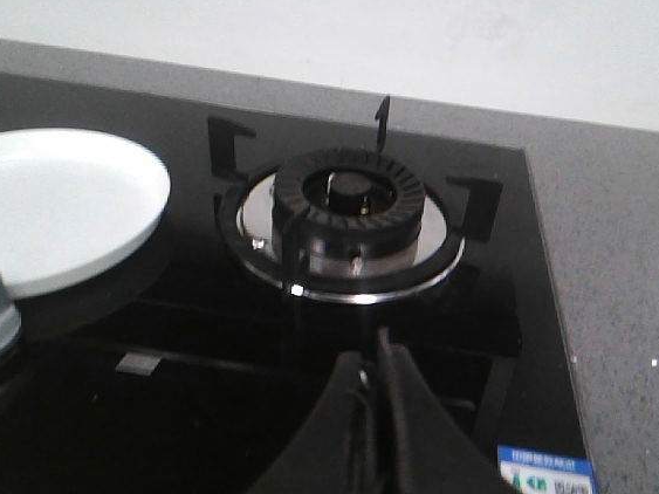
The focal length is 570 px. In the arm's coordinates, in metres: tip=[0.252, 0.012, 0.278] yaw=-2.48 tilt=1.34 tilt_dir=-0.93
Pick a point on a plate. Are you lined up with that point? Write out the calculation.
Plate: pixel (63, 204)
Where the gripper would land if lowered straight down: below the picture
Offset right in the picture ≈ -0.209 m
Offset up in the picture ≈ 0.280 m
Picture right, in the arm's axes = (cos(yaw), sin(yaw)) = (cos(-2.48), sin(-2.48)) = (-0.789, -0.614)
Picture up, in the arm's axes = (-sin(yaw), cos(yaw)) = (0.614, -0.789)
Move = offset right × picture right + offset up × picture up = -0.209 × (-0.789, -0.614) + 0.280 × (0.614, -0.789) = (0.337, -0.093) m
Target = tip + move = (0.252, 0.012) + (0.337, -0.093) = (0.589, -0.081) m
Distance to move = √(0.337² + (-0.093)²) = 0.350 m
Lined up (within 0.02 m)? 0.350 ≥ 0.02, so no
